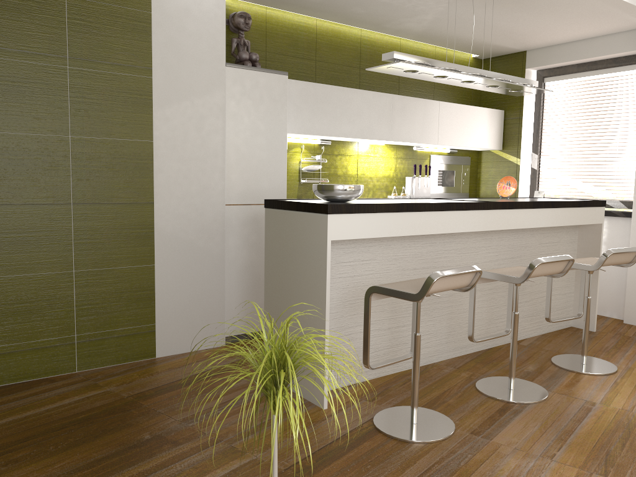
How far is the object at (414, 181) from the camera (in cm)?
563.0
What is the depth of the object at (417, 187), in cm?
573.3
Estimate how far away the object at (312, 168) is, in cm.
494.2
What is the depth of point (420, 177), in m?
5.665
